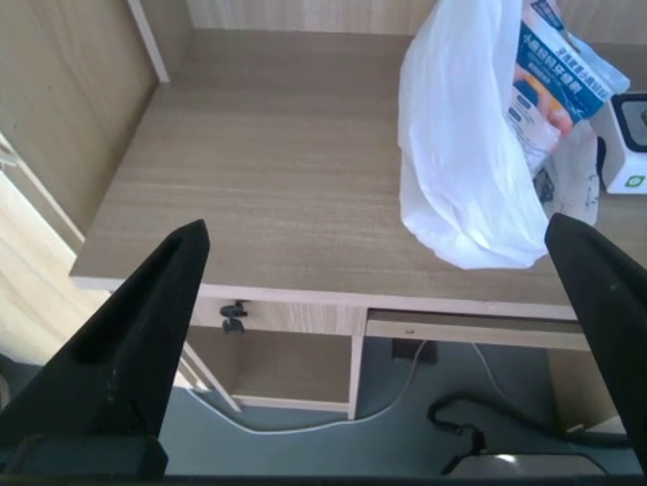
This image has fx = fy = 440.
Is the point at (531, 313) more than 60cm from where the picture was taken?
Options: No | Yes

No

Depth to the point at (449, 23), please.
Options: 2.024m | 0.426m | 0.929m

0.426m

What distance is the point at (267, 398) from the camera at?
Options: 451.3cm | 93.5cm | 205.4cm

93.5cm

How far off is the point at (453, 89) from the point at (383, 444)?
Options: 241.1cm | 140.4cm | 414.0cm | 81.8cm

81.8cm

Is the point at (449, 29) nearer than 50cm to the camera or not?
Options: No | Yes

Yes

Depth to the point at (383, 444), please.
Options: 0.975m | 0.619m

0.975m

